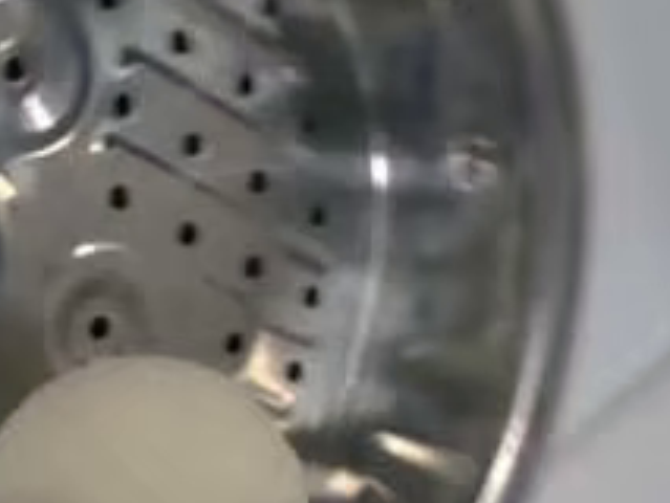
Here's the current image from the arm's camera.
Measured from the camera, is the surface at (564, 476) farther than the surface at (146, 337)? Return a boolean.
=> True
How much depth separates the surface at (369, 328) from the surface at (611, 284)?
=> 12.2 inches.
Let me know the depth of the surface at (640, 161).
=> 25.3 inches.
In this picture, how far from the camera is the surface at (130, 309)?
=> 11.3 inches.
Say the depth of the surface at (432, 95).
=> 12.1 inches.
